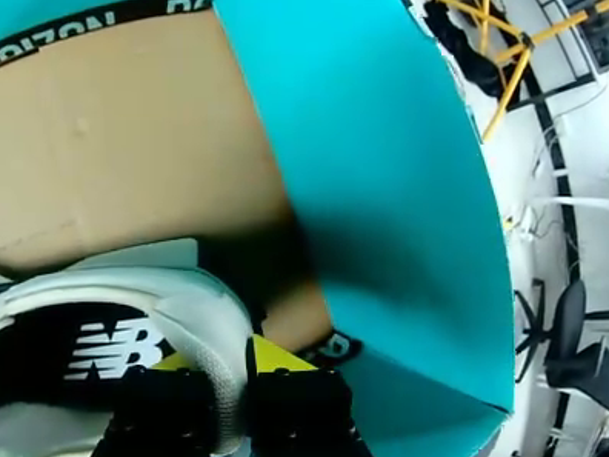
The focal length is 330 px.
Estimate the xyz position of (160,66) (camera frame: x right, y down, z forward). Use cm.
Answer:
(-9.5, -11.4, 19.0)

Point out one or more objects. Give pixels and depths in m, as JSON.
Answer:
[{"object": "white shoe", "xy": [3, 368], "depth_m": 0.089}]

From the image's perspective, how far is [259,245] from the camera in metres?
0.21

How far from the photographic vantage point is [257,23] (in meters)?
0.17

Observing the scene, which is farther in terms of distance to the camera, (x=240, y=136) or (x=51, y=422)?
(x=240, y=136)

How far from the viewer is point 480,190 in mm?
94

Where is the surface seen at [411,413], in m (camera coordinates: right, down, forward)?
(0.052, 0.081, 0.124)

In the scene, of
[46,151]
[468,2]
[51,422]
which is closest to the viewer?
[51,422]

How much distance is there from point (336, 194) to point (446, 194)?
0.07 m

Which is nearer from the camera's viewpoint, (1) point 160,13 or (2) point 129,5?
(2) point 129,5

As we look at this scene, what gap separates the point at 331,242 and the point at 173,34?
18.4cm

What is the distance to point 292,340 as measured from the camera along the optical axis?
21.8 centimetres

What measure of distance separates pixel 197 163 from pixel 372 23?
0.464 feet

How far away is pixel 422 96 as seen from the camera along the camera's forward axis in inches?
3.93

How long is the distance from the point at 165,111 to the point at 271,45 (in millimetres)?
84

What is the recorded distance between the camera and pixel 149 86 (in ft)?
0.61

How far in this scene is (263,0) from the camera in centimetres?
14.9

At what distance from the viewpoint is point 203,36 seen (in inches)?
8.01
